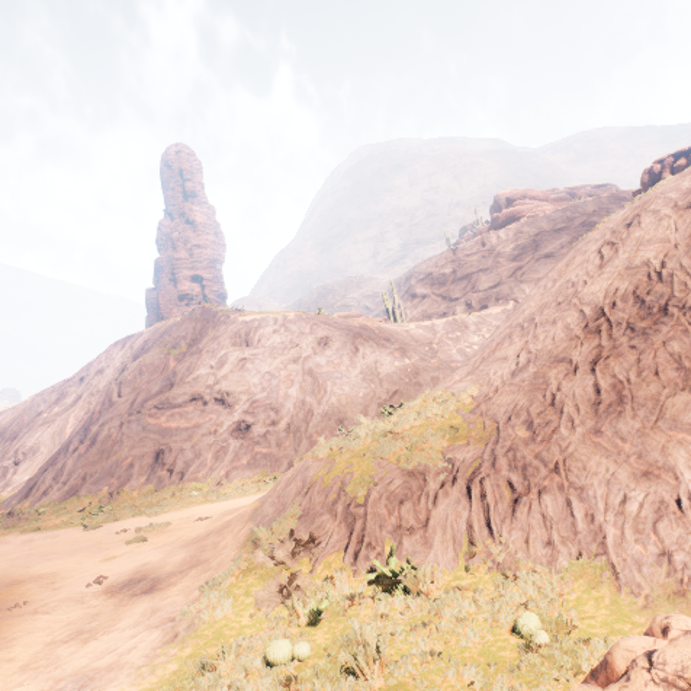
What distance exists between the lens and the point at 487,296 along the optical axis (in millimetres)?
49283

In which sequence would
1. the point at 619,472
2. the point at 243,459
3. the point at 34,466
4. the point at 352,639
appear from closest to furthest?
the point at 352,639, the point at 619,472, the point at 243,459, the point at 34,466

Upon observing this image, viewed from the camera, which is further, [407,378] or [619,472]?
[407,378]

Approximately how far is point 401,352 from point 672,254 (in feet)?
72.6

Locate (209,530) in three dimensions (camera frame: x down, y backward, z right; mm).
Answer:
(5445, -13783, -3968)

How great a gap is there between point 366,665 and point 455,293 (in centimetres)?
5132

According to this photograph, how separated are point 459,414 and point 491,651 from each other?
6571 millimetres

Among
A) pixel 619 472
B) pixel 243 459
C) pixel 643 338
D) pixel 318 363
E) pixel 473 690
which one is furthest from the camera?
pixel 318 363

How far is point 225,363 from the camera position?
2853 cm

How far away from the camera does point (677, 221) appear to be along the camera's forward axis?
34.6ft

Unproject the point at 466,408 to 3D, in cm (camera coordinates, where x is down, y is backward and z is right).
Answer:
(161, -1166, 308)

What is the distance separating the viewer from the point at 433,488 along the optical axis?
9046 mm

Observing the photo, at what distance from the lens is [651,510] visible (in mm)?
6517

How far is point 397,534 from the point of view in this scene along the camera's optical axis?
8.67 m

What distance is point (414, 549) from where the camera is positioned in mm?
8365

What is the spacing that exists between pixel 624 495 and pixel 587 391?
2374 mm

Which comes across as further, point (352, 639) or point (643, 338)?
point (643, 338)

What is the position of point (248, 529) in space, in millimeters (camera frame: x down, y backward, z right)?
(4793, -12189, -2500)

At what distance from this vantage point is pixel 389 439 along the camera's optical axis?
11216mm

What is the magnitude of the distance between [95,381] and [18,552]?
1228 inches

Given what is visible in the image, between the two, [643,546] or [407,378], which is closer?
[643,546]

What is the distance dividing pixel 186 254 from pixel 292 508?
5947 cm

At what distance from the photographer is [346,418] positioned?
24532mm
